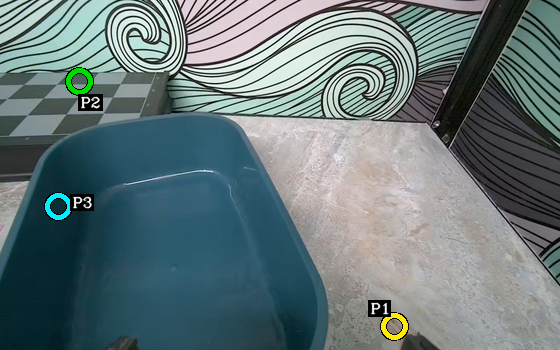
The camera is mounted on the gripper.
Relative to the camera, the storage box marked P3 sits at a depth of 21.5cm.
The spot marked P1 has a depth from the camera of 20.2cm.
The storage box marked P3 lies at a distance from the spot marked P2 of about 21.4cm.
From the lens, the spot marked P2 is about 35.6cm away.
